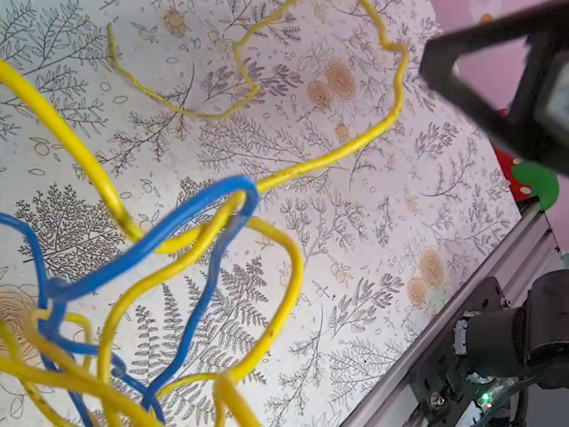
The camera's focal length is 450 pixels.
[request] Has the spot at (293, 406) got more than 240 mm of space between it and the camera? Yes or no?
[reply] Yes.
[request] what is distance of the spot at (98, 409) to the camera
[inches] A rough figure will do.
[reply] Approximately 10 in.
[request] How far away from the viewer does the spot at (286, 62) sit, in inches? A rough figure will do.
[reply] Approximately 17 in.
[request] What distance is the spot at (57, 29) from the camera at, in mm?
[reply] Approximately 305 mm.
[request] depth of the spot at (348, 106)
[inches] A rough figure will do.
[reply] Approximately 18 in.
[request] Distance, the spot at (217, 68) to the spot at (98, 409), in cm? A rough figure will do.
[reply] Approximately 25 cm.
